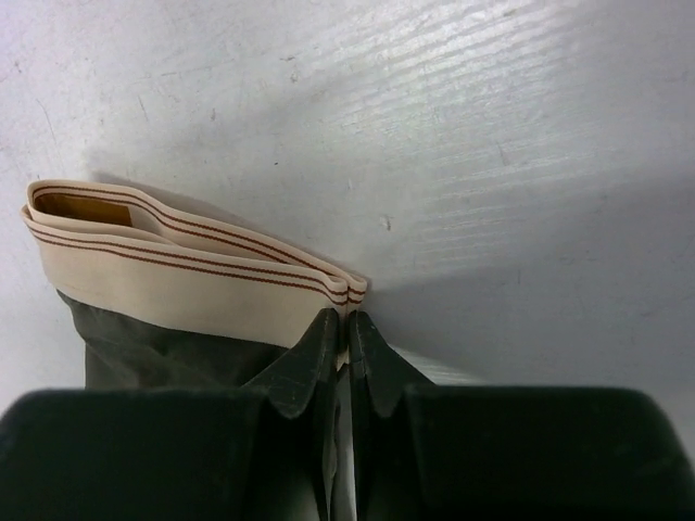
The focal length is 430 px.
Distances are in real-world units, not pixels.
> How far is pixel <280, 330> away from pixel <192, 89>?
92mm
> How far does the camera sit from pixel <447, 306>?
132mm
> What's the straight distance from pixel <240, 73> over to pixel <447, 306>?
98mm
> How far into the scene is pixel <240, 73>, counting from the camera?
135mm
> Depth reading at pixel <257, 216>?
156mm
